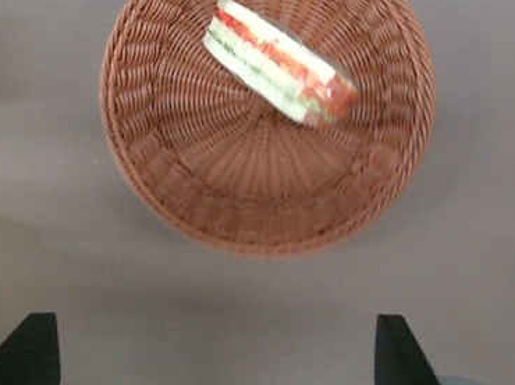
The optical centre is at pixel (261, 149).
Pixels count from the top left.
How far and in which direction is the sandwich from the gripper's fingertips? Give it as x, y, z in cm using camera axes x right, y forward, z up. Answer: (2.5, 24.7, 11.8)
